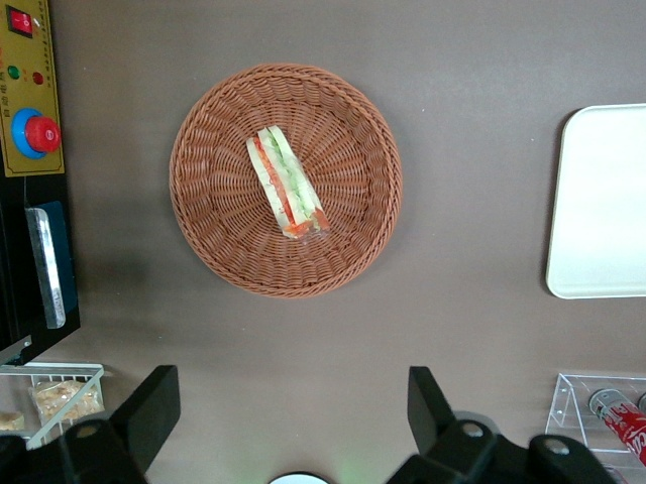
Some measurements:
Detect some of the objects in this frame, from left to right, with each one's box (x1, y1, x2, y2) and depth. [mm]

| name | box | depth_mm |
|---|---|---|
| white wire basket | [0, 362, 104, 449] | 637 |
| black yellow control box | [0, 0, 65, 177] | 454 |
| wrapped bread | [31, 380, 105, 424] | 605 |
| brown wicker basket | [170, 64, 402, 297] | 514 |
| wrapped sandwich | [246, 126, 329, 239] | 433 |
| clear plastic bin | [545, 373, 646, 483] | 627 |
| white tray | [546, 104, 646, 298] | 548 |
| red soda can | [589, 389, 646, 465] | 564 |

